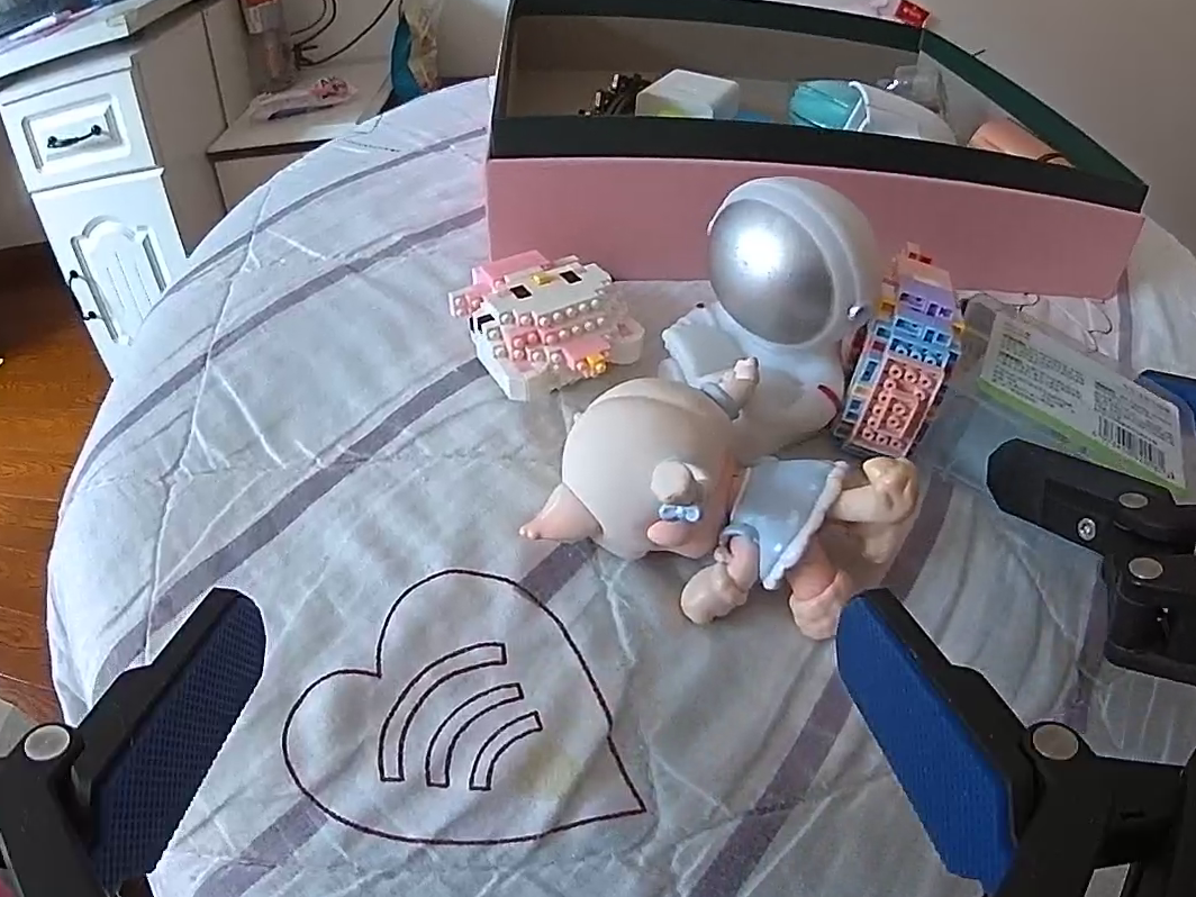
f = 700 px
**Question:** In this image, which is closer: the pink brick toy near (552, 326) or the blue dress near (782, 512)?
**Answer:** blue dress

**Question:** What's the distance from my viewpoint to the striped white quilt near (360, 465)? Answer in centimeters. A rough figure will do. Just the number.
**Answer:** 17

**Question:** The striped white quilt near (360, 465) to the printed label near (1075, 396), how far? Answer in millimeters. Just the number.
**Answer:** 191

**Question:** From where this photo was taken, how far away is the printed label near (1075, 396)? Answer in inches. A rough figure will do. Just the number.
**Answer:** 6

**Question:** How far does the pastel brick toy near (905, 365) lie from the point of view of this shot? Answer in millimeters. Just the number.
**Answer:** 147

